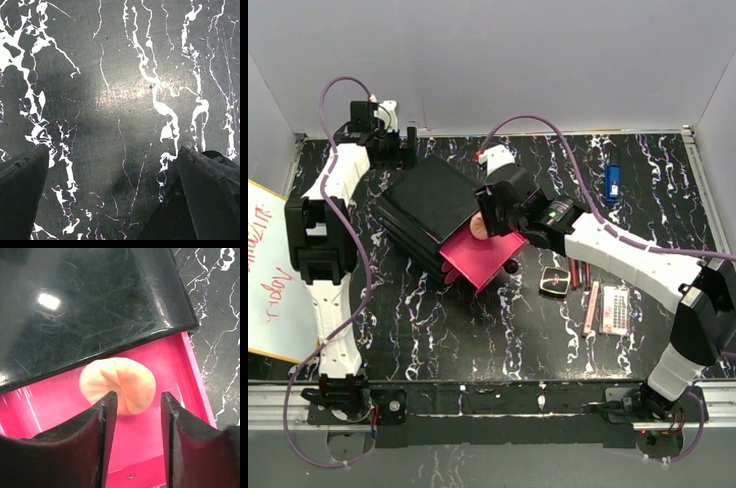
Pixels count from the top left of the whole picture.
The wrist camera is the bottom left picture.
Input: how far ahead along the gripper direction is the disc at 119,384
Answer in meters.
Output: 0.021 meters ahead.
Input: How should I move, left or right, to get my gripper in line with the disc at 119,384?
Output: Looks like left.
